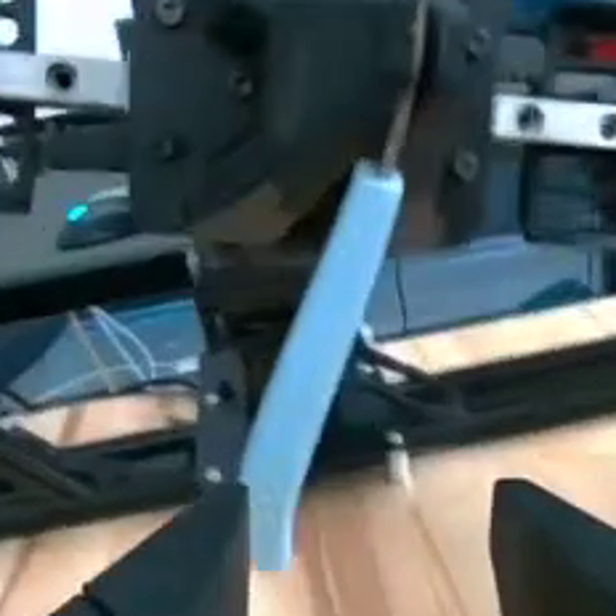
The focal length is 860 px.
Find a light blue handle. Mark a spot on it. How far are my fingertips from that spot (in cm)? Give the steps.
Where the fingertips would meet: at (379, 518), depth: about 10.9 cm
Light blue handle: at (327, 319), depth: about 14.2 cm
Ahead = object depth - fingertip depth = 14.2 - 10.9 = 3.3 cm
Right of the fingertips: about -0.5 cm
Down from the fingertips: about -2.7 cm
Distance = sqrt(ahead^2 + right^2 + down^2) = sqrt(3.3^2 + (-0.5)^2 + (-2.7)^2) = 4.3 cm
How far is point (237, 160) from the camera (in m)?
0.151
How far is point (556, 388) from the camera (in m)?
0.546
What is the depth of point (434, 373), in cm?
58.3
